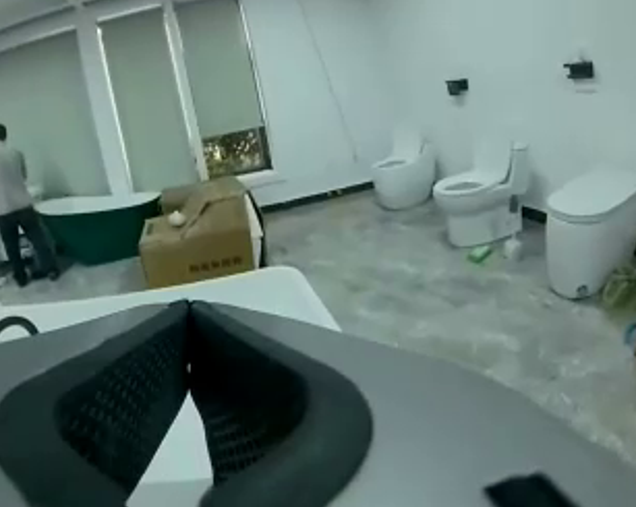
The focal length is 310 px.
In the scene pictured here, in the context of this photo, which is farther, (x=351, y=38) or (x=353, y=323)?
(x=351, y=38)

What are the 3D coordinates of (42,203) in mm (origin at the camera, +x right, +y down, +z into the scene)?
(-2507, -306, 2147)

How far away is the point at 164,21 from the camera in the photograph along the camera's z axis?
2298 millimetres

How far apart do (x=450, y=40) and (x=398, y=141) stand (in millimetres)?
1048

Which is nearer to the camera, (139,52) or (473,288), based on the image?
(473,288)

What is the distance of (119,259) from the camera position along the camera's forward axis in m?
2.445

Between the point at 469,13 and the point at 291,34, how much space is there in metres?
1.703

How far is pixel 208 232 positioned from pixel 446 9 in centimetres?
259.9

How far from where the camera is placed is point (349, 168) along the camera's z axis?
344.0 centimetres

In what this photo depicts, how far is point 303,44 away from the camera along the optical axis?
110.57 inches

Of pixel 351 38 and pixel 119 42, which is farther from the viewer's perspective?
pixel 351 38

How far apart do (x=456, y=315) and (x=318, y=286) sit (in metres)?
0.791

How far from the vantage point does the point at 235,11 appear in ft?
8.217

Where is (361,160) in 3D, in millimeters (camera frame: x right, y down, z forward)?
(504, -981, 3447)

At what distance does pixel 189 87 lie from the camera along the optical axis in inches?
104.06

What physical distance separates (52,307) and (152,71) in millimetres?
2694

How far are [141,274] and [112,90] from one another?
6.542ft

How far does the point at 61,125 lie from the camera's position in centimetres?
228.7

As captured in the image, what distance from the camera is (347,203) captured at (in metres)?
3.354

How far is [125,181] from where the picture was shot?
275.8cm

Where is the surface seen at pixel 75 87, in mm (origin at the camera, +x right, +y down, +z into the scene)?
(-2405, -1607, 2195)
